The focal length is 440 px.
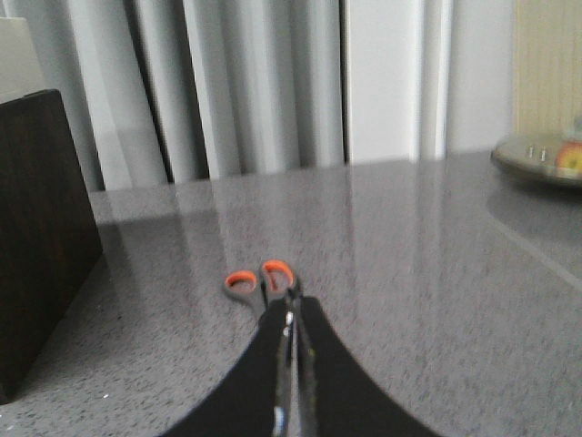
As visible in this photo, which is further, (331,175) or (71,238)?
(331,175)

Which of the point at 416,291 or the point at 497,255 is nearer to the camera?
the point at 416,291

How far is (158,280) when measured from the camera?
0.504 metres

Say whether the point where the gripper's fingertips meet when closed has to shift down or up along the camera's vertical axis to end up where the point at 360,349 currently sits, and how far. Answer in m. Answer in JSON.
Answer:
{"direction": "down", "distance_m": 0.085}

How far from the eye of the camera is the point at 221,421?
2.55 inches

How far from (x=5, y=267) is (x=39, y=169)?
4.40 inches

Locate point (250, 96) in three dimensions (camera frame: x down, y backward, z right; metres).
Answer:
(-0.209, -0.832, -0.082)

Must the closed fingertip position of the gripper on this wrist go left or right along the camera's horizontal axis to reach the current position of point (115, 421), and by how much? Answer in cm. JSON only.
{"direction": "left", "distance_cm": 13.0}

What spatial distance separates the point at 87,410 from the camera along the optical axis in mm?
337

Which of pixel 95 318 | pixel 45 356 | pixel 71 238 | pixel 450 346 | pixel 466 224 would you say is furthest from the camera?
pixel 466 224

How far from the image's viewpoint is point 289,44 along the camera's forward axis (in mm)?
801

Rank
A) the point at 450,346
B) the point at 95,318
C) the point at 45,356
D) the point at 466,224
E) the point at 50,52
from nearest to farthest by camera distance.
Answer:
1. the point at 450,346
2. the point at 45,356
3. the point at 95,318
4. the point at 466,224
5. the point at 50,52

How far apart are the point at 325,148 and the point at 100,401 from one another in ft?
2.009

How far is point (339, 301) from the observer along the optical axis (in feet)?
1.441

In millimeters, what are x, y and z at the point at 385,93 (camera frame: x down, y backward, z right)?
(-212, -819, 166)

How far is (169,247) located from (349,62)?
0.458 meters

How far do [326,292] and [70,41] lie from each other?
0.624 m

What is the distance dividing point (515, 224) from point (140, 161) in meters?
0.615

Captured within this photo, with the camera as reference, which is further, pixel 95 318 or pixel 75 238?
pixel 75 238

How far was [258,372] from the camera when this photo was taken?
7.8cm

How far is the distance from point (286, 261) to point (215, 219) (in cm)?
17.7

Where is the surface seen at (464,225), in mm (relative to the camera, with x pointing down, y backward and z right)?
(21, -572, 217)

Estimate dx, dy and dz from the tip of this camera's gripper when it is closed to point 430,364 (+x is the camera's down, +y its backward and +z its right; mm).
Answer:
(90, -234, 106)

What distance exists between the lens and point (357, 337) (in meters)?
0.388

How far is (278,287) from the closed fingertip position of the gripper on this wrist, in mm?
357

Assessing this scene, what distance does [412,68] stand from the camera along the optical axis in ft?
2.632

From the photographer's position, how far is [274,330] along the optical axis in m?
0.093
